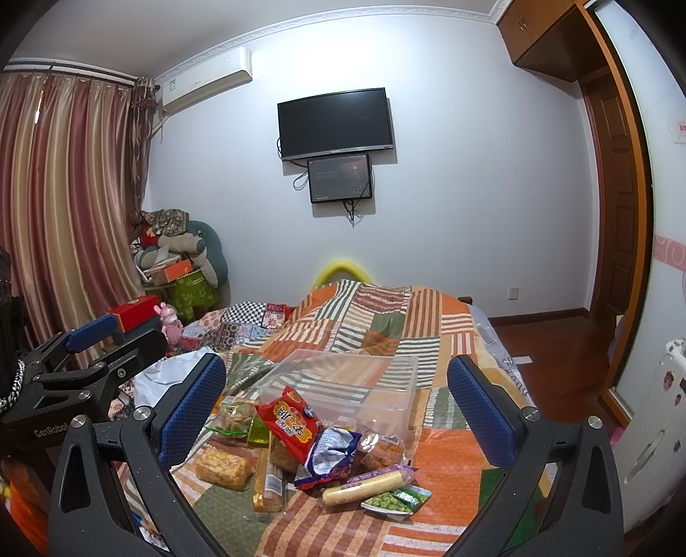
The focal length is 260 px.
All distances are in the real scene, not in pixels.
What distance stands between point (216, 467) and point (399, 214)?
165.4 cm

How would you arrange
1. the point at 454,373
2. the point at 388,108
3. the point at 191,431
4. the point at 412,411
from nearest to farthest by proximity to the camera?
the point at 191,431, the point at 454,373, the point at 412,411, the point at 388,108

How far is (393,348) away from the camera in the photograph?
2.453ft

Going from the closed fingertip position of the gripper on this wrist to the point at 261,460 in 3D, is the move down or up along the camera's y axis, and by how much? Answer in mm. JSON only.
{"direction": "down", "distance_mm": 201}

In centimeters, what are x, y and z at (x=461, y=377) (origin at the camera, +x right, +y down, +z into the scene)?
(5.5, 4.0, 10.2)

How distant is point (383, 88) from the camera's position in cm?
133.5

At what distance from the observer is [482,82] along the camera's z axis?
1.24 meters

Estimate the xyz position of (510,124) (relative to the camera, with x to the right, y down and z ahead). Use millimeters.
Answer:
(1225, -1125, 1297)

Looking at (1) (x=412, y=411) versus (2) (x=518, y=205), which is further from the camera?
(2) (x=518, y=205)

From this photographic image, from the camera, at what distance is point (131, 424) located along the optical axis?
5.7cm

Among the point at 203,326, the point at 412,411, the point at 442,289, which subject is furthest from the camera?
the point at 442,289

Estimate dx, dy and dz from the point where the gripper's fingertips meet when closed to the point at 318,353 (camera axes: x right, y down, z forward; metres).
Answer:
(-0.035, 0.105, 0.407)

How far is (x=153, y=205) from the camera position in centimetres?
193.3

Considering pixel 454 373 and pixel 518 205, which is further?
pixel 518 205

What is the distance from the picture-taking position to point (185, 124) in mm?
1677

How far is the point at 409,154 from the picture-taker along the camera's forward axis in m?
1.52

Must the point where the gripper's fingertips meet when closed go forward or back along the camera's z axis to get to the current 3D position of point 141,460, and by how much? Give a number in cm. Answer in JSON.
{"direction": "back", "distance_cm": 8.4}

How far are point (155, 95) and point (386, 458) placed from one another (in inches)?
117.27

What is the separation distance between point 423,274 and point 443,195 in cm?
55.1

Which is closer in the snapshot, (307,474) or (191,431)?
(191,431)

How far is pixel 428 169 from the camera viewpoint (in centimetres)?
152.6

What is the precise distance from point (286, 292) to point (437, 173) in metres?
1.36

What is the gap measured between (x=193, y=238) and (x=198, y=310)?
65.9 cm

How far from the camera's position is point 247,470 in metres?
0.28

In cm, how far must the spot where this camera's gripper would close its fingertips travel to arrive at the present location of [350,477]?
23.6

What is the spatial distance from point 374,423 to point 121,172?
2386mm

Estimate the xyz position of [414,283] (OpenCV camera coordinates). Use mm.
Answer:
(545, -9, 1769)
